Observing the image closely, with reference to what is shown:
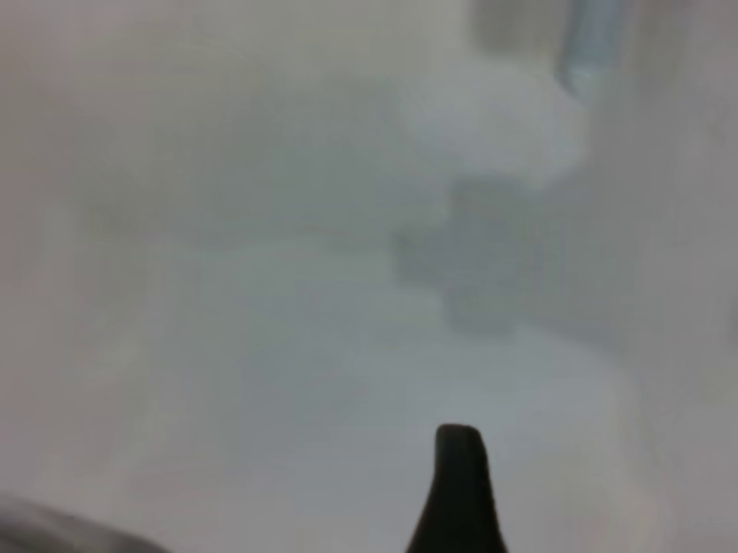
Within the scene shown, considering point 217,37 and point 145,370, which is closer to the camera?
point 217,37

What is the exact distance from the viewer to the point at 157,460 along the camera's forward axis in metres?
0.300

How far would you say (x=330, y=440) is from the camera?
0.939ft

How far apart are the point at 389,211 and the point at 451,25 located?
66 millimetres

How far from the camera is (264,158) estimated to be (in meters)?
0.258

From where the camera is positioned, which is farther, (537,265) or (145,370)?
(145,370)

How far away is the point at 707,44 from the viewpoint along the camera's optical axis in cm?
22.9

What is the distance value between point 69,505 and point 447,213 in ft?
0.690

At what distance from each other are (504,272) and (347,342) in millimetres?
66

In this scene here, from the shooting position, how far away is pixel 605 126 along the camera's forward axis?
240 millimetres

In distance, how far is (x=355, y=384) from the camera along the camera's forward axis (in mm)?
278

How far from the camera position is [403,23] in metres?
0.239

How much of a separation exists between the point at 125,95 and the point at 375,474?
176mm

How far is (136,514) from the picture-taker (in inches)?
12.15

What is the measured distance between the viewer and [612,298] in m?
0.255

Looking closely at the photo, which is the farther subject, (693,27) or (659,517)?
(659,517)

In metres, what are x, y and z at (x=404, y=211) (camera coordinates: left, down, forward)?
(-0.015, -0.026, 0.256)

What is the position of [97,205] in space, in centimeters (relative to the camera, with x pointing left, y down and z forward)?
(10.2, -3.0, 27.1)

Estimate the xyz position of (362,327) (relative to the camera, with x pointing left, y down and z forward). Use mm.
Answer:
(0, 17, 271)

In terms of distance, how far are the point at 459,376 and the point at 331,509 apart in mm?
81

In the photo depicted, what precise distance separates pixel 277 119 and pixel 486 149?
2.96 inches
